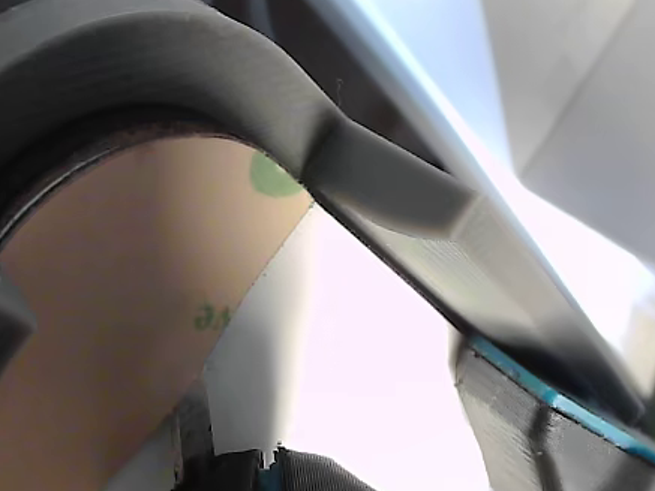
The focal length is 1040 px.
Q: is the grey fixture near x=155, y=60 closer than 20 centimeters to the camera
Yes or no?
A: Yes.
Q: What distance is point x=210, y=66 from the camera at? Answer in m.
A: Around 0.104 meters.
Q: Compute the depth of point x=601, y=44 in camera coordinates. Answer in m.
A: Around 0.331 meters.
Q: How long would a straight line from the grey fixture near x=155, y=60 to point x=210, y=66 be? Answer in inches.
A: Around 0.3 inches.
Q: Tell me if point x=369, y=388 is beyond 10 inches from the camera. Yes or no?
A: No.
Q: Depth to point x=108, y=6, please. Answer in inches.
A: Around 3.8 inches.
